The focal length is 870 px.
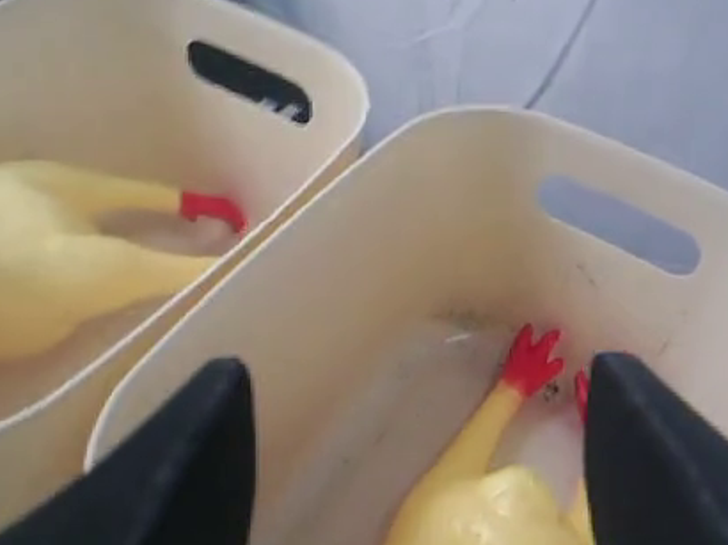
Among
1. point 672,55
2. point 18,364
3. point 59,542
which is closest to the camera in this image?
point 59,542

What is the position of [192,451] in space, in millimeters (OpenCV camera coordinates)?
(-17, 18, 94)

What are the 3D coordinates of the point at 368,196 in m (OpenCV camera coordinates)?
(0.002, -0.031, 0.351)

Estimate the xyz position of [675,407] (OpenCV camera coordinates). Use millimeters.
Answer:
(35, 15, 100)

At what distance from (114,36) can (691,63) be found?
303 mm

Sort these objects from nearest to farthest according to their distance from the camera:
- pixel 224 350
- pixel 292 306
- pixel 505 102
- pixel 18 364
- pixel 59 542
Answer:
pixel 59 542, pixel 224 350, pixel 292 306, pixel 18 364, pixel 505 102

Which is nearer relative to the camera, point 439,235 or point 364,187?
point 364,187

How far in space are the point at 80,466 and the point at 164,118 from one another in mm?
235

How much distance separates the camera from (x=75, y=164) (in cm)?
46.4

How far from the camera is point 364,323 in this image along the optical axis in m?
0.398

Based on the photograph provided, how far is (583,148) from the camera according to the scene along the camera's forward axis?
1.191ft

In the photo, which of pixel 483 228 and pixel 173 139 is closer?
pixel 483 228

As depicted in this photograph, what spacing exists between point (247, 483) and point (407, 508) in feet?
0.809

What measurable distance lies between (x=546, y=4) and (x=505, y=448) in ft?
0.837

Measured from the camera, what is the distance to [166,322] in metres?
0.286

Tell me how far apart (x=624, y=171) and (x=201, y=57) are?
23.0 cm

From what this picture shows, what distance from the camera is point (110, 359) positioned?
0.272 metres

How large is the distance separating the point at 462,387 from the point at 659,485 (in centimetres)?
35.4

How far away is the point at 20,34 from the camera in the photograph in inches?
16.20

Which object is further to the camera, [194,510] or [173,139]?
[173,139]

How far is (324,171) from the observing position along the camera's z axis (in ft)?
1.096

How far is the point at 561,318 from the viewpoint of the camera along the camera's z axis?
1.437 feet

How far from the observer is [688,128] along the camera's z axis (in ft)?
1.578
